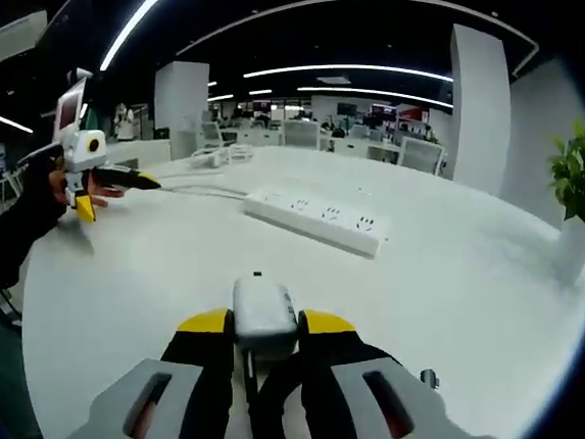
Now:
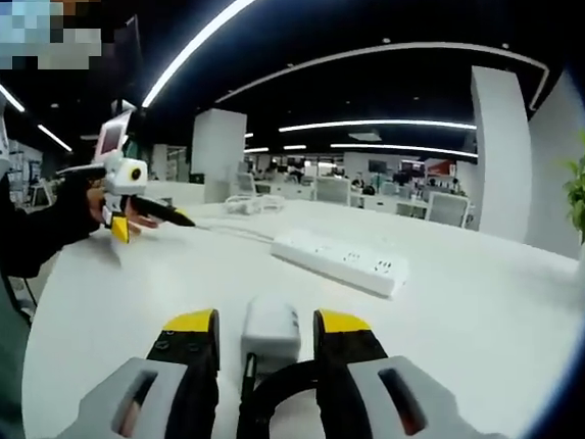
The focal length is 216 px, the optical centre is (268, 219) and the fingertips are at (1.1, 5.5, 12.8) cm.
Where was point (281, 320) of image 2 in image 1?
[274, 310]
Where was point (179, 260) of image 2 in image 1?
[150, 231]
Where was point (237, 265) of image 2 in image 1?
[210, 230]
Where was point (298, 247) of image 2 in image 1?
[273, 204]
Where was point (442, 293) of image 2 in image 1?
[425, 250]
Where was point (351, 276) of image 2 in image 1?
[332, 233]
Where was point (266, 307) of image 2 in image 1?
[256, 297]
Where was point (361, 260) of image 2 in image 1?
[341, 216]
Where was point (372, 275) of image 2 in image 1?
[354, 232]
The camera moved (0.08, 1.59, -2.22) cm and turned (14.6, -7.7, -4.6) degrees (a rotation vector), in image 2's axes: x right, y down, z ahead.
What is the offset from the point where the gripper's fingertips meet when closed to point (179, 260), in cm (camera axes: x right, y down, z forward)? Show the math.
In image 1: (150, 231)
Lens distortion: too large to triangulate
Depth by eye ≈ 28.3 cm
Right of the camera ≈ -12.5 cm
Down from the camera ≈ 5.8 cm
From the fingertips = (right, down, depth) - fingertips = (-12.5, 5.8, 28.3) - (1.1, 5.5, 12.8) = (-13.6, 0.3, 15.5) cm
If I closed now, would that point be between the fingertips? no
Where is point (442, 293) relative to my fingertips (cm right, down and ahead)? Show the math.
In image 1: (425, 250)
Lens distortion: too large to triangulate
Depth by eye ≈ 22.5 cm
Right of the camera ≈ 25.5 cm
Down from the camera ≈ 10.8 cm
From the fingertips = (right, down, depth) - fingertips = (25.5, 10.8, 22.5) - (1.1, 5.5, 12.8) = (24.4, 5.3, 9.7) cm
If I closed now, would that point be between the fingertips? no
